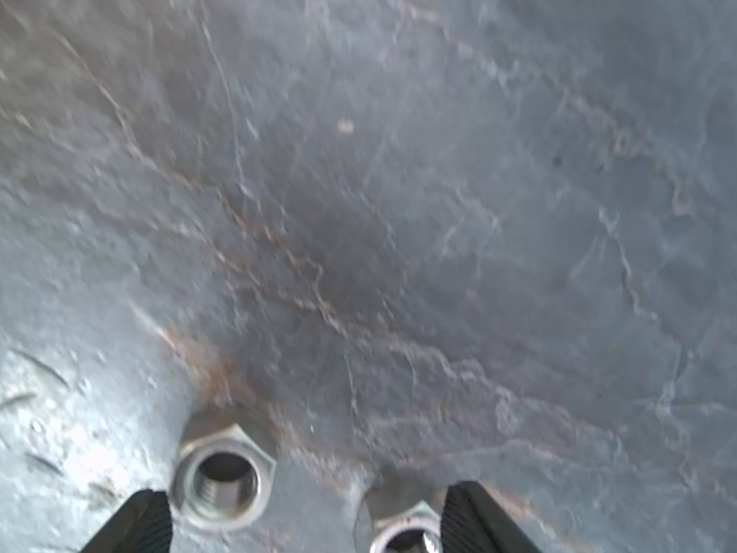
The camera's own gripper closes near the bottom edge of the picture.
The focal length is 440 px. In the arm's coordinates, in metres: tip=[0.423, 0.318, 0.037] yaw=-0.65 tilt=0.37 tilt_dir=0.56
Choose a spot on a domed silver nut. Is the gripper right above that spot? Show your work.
Domed silver nut: at (400, 509)
Spot straight below the gripper: (297, 468)
Error right in the picture ~ 0.025 m
Error up in the picture ~ -0.007 m
Picture right, in the arm's axes = (cos(yaw), sin(yaw)) = (cos(-0.65), sin(-0.65)) = (0.796, -0.605)
Picture up, in the arm's axes = (-sin(yaw), cos(yaw)) = (0.605, 0.796)
Move = error right * picture right + error up * picture up = 0.025 * (0.796, -0.605) + (-0.007) * (0.605, 0.796) = (0.016, -0.021) m
Goal = tip + move = (0.423, 0.318) + (0.016, -0.021) = (0.439, 0.297) m
Length of the move = sqrt(0.016**2 + (-0.021)**2) = 0.026 m
Lined up (within 0.02 m)? 0.026 >= 0.02, so no
